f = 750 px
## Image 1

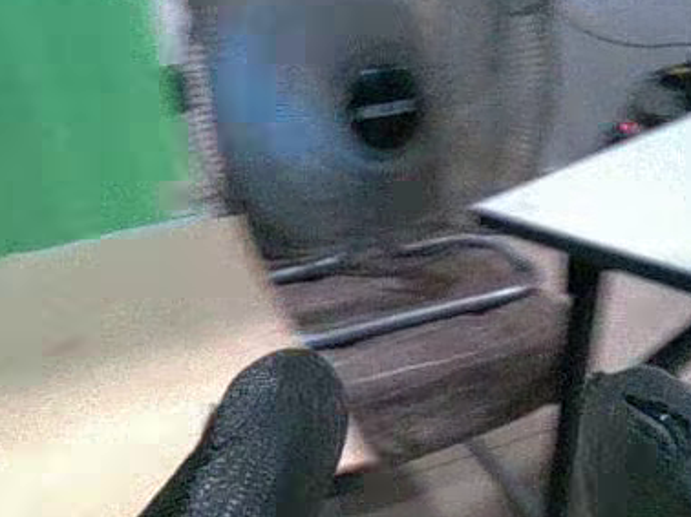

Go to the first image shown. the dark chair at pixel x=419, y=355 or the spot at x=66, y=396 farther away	the dark chair at pixel x=419, y=355
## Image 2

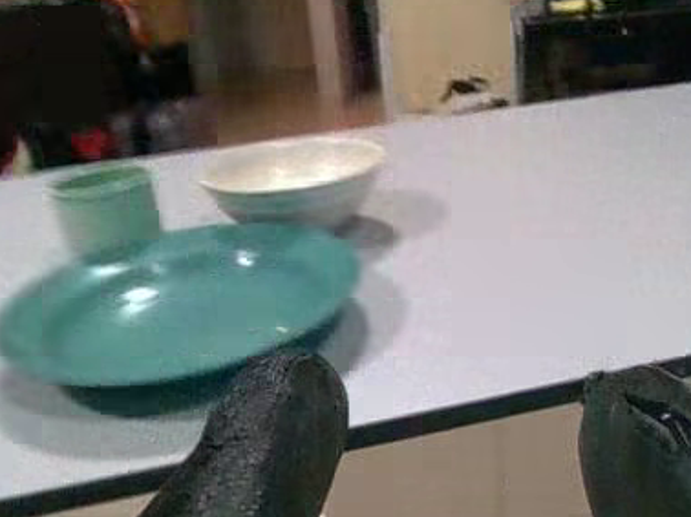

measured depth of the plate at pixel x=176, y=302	50.3 centimeters
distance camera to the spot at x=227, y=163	64.2 centimeters
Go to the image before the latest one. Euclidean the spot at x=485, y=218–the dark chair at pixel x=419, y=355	31.9 centimeters
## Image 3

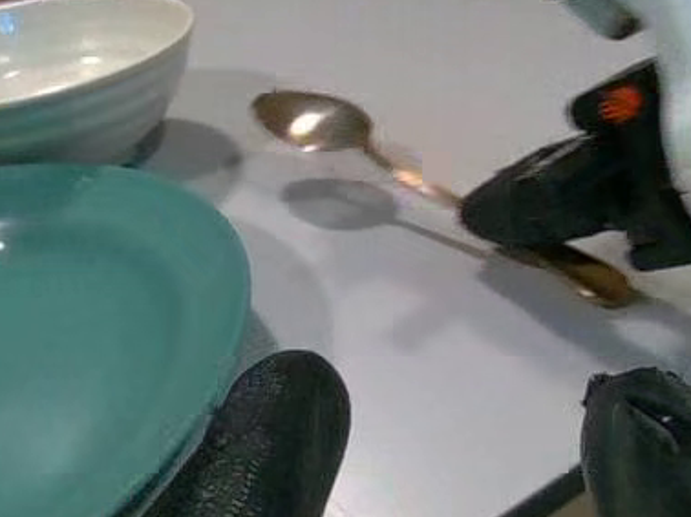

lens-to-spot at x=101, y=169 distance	31.5 centimeters
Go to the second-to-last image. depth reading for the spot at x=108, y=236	54.3 centimeters
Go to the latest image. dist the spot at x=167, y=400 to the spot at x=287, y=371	13.3 centimeters
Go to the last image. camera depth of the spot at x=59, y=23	42.6 centimeters
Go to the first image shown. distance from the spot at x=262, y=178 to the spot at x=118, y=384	51.9 centimeters
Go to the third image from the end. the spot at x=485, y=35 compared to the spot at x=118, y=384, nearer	the spot at x=118, y=384
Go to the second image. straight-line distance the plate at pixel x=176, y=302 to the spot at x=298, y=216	10.9 centimeters
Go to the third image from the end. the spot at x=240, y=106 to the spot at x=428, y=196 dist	24.9 centimeters
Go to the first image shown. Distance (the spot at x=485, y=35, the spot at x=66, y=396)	66.2 centimeters
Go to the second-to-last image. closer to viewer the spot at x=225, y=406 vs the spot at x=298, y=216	the spot at x=225, y=406
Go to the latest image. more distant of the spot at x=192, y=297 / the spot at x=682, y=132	the spot at x=192, y=297
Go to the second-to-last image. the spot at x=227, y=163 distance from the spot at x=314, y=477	57.9 centimeters
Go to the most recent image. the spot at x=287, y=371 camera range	9.0 centimeters
